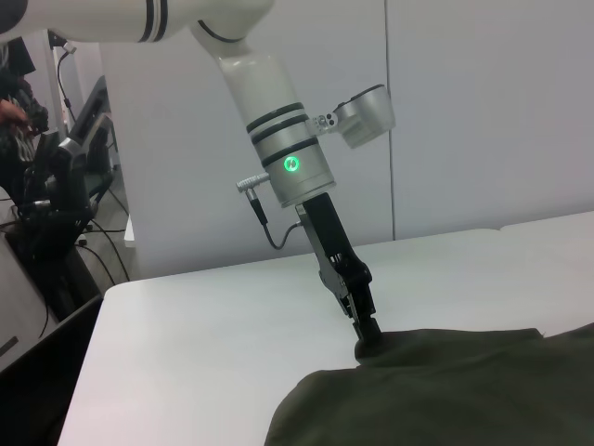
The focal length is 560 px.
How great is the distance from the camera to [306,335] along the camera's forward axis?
61.2 cm

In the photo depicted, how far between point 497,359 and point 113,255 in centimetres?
166.7

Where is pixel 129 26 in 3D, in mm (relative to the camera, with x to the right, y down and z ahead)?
(-125, -143, 411)

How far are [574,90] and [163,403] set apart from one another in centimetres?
76.7

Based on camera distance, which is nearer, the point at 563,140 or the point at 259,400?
the point at 259,400

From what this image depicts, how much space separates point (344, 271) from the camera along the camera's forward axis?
530 millimetres

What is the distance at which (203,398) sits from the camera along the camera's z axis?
514mm

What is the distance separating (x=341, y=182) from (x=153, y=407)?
470 millimetres

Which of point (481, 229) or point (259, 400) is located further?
point (481, 229)

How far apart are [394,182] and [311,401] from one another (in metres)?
0.485

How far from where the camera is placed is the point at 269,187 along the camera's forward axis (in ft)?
2.800

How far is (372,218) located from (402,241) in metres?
0.058

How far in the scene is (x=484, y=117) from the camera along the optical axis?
87.8 cm

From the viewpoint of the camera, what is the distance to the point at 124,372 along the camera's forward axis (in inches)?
22.54

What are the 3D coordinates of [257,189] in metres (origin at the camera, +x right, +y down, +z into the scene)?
(-0.068, -0.054, 0.853)

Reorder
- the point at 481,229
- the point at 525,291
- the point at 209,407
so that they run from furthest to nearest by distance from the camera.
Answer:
the point at 481,229 > the point at 525,291 > the point at 209,407

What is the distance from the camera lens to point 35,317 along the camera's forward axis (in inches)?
67.87

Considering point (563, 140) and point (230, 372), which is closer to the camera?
point (230, 372)

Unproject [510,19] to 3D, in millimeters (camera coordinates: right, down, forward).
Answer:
(306, -301, 836)

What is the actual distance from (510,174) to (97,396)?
27.45 inches

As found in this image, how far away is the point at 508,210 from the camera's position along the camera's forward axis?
937mm

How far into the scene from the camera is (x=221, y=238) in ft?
2.838

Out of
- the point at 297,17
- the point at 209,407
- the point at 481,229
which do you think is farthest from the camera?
the point at 481,229
